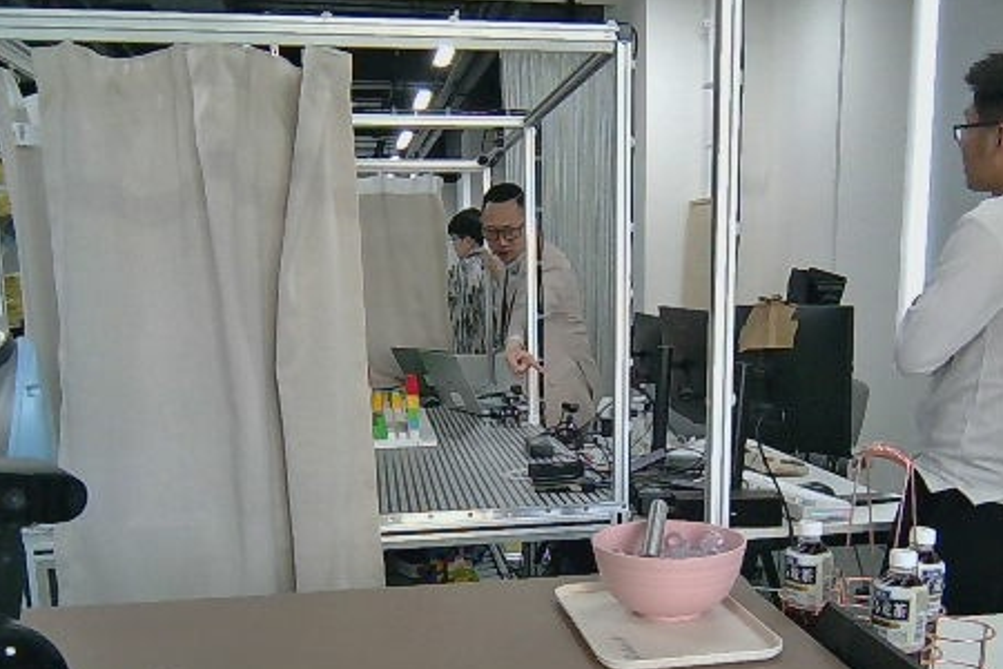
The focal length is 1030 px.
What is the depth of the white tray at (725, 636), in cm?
126.4
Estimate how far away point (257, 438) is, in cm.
198.9
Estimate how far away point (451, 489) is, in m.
2.389
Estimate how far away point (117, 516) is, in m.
2.017
